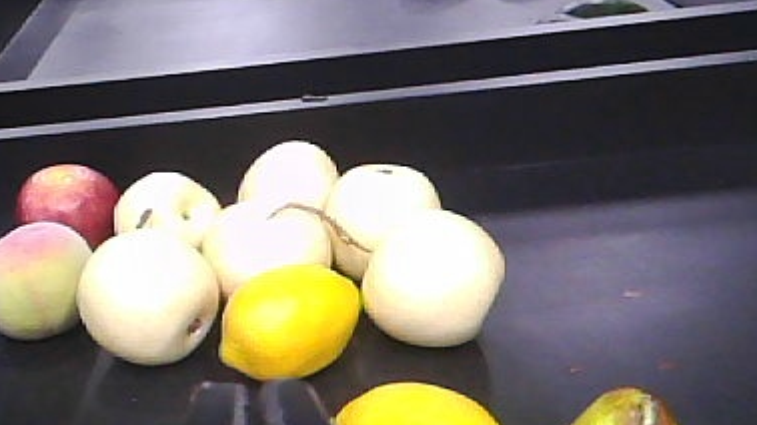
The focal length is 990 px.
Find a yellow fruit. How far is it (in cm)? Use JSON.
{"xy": [293, 315], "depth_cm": 56.1}
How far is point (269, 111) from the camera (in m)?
0.80
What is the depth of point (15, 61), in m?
1.23
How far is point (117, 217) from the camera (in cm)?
69.9
